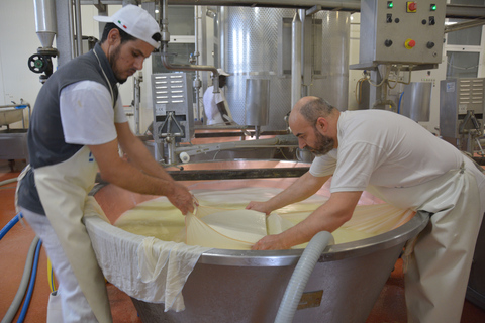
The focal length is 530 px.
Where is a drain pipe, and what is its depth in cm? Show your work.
Location: (296, 59)
Endpoints: (292, 108), (296, 10)
Apparent size = √((296 − 292)² + (108 − 10)²) = 98 px
Actual size ≈ 81.5 cm
Depth = focal length × actual size / apparent size = 530 × 81.5 / 98 = 440.8 cm
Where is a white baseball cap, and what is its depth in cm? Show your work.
Location: (135, 23)
Endpoints: (94, 16), (160, 35)
Apparent size = √((160 − 94)² + (35 − 16)²) = 69 px
Actual size ≈ 31.1 cm
Depth = focal length × actual size / apparent size = 530 × 31.1 / 69 = 238.9 cm
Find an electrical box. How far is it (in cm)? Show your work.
Location: (173, 106)
Endpoints: (170, 73), (176, 141)
Apparent size = √((176 − 170)² + (141 − 73)²) = 68 px
Actual size ≈ 45.7 cm
Depth = focal length × actual size / apparent size = 530 × 45.7 / 68 = 356.2 cm
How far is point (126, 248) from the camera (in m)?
2.264
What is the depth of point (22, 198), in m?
2.479
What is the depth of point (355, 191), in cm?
240.7
